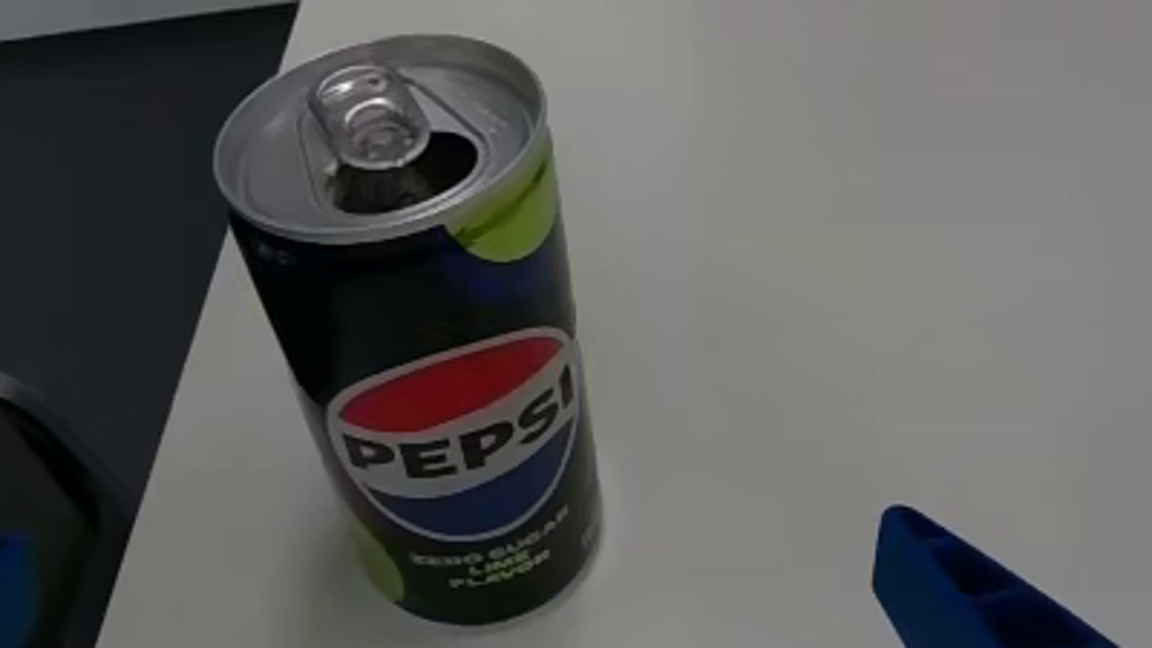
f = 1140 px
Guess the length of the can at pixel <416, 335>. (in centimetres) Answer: Approximately 11.0 cm.
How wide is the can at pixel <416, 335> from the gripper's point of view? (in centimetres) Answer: Approximately 4.6 cm.
